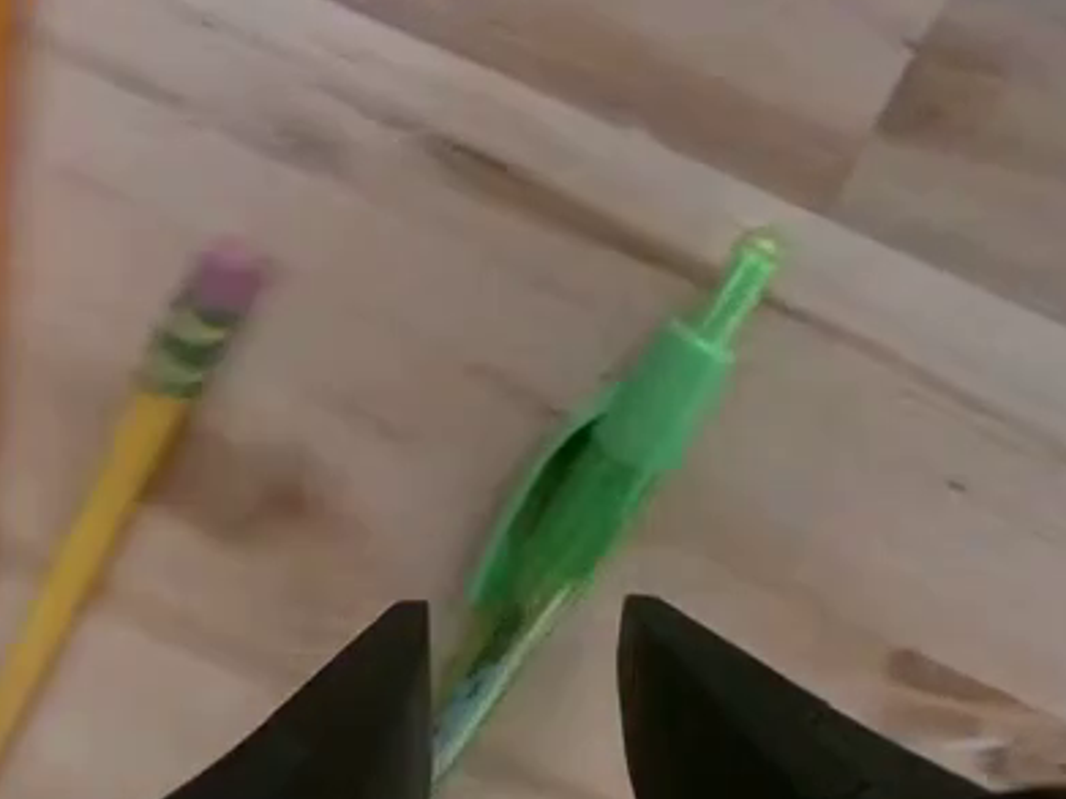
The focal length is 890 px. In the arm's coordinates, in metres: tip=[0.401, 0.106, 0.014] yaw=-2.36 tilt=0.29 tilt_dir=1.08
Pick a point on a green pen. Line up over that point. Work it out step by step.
Green pen: pixel (598, 481)
Going straight down, the gripper lands at: (540, 578)
Gap right in the picture ≈ 0.006 m
Gap up in the picture ≈ 0.016 m
Picture right, in the arm's axes = (cos(yaw), sin(yaw)) = (cos(-2.36), sin(-2.36)) = (-0.710, -0.704)
Picture up, in the arm's axes = (-sin(yaw), cos(yaw)) = (0.704, -0.710)
Move = gap right × picture right + gap up × picture up = 0.006 × (-0.710, -0.704) + 0.016 × (0.704, -0.710) = (0.007, -0.016) m
New position = tip + move = (0.401, 0.106) + (0.007, -0.016) = (0.408, 0.090) m
Distance to move = √(0.007² + (-0.016)²) = 0.017 m
Lined up to begin with (within 0.02 m)? 0.017 < 0.02, so yes
